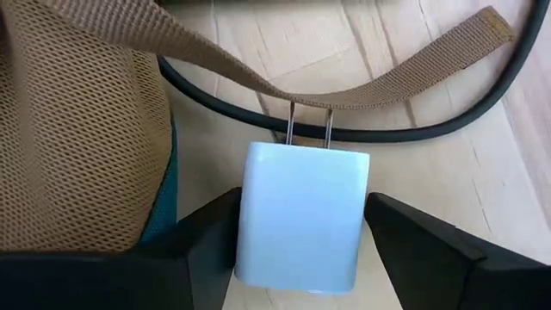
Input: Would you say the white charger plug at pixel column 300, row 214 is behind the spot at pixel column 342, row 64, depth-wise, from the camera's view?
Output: no
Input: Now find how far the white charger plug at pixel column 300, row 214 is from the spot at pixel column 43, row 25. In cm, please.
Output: 7.9
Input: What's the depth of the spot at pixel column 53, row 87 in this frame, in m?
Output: 0.060
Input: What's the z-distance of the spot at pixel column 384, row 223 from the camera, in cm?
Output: 9.2
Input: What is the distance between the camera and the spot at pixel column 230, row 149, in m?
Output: 0.116
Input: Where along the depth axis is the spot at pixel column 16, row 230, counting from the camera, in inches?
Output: 2.5
